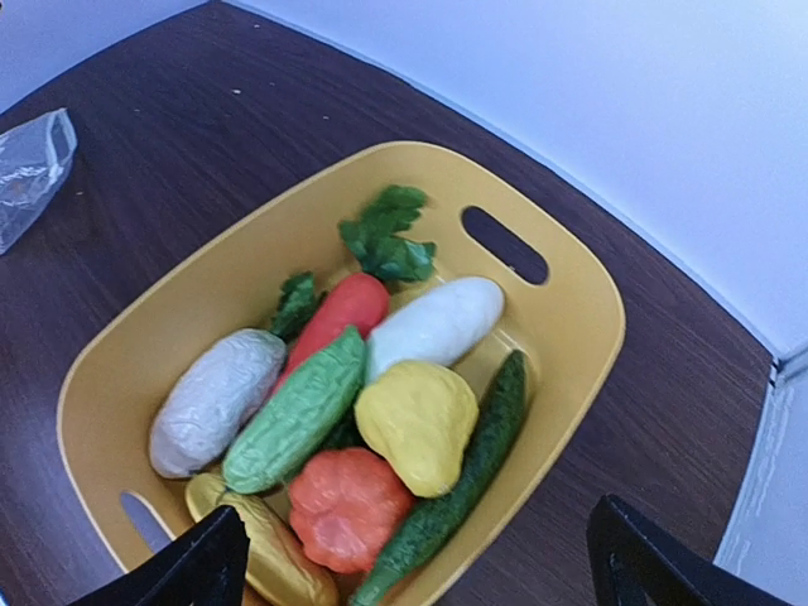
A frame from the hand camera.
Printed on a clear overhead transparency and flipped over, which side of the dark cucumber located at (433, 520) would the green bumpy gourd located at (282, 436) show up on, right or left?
right
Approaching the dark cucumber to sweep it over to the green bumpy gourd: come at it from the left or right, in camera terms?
right
